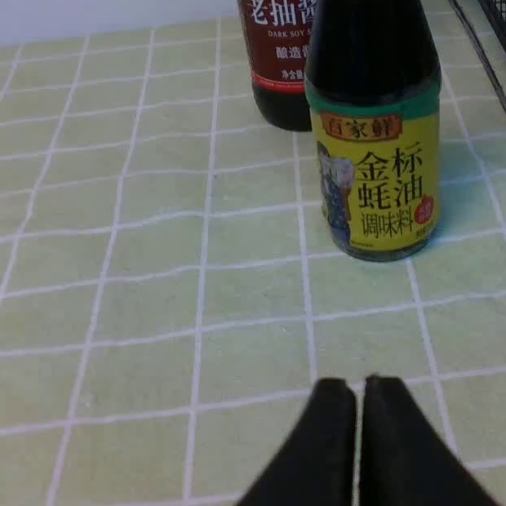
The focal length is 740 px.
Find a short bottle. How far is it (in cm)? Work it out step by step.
Location: (375, 125)
Edges: (308, 103), (440, 103)
Span in pixels = 440 − 308 = 132 px
True span ≈ 5.3 cm
Distance from the camera = focal length × true span ÷ span in pixels = 740 × 5.3 ÷ 132 = 29.7 cm
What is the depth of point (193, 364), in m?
0.300
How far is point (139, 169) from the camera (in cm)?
40.9
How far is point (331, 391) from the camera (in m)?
0.108
